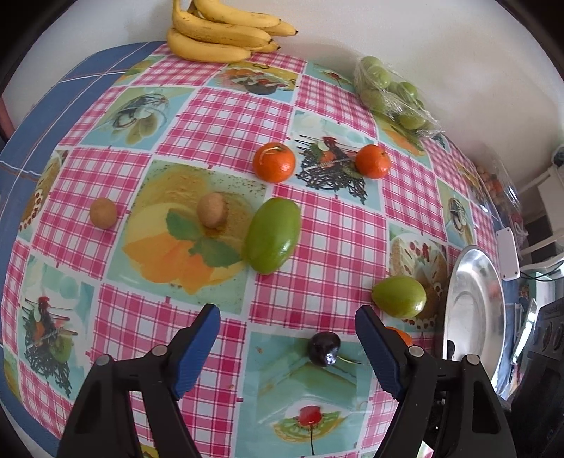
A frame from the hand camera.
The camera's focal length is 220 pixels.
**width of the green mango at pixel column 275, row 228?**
35 mm

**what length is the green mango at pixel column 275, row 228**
56 mm

